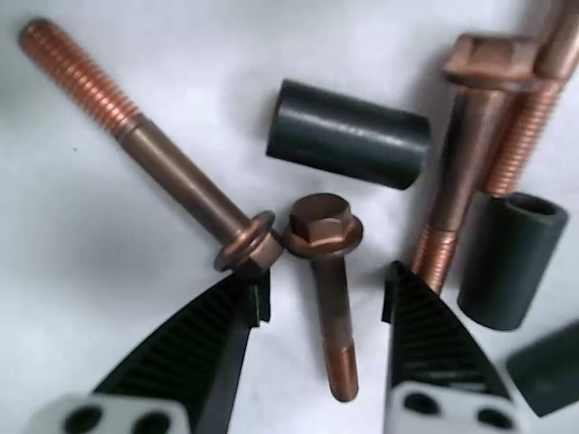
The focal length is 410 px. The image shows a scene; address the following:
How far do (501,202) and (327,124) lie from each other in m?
0.050

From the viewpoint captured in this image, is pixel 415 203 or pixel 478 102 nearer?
pixel 478 102

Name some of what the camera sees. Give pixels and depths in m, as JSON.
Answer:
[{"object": "long bolt", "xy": [153, 149], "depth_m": 0.097}, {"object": "short bolt", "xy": [330, 290], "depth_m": 0.112}]

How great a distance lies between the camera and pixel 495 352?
0.135 meters

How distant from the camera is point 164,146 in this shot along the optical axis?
0.320 feet

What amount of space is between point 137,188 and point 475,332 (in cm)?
11.3

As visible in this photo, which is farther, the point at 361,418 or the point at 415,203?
the point at 361,418

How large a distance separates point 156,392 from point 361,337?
71 mm

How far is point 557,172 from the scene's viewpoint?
11.0 cm

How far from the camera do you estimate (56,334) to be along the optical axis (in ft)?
0.434

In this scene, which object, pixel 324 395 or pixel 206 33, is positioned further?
pixel 324 395

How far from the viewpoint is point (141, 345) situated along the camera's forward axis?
0.308 feet

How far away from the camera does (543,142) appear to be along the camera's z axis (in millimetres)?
106

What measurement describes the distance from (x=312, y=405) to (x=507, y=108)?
113 millimetres

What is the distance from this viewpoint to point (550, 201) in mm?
113

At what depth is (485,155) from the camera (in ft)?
0.319

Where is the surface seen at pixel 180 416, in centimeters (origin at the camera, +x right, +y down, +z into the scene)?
(-1.9, 3.5, 7.3)

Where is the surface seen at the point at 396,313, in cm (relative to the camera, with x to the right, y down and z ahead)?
(2.6, 2.4, 10.0)
